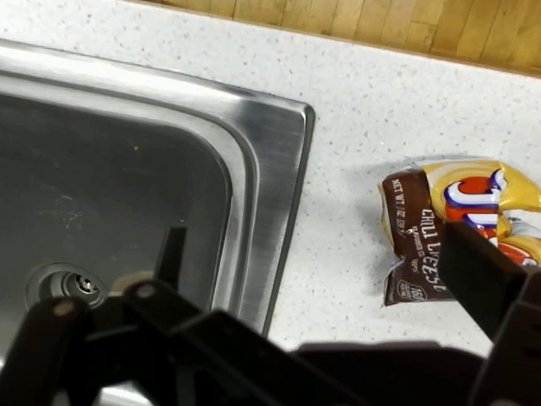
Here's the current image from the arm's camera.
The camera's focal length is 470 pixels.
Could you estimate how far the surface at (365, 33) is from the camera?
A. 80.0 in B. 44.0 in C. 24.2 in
B
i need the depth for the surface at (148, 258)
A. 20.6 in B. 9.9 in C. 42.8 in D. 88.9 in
A
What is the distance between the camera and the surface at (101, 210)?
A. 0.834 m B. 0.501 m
B
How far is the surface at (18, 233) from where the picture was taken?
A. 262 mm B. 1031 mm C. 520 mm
C
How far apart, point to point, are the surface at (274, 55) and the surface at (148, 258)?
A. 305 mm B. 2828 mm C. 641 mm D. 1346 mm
A
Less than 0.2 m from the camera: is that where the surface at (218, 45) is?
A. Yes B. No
B
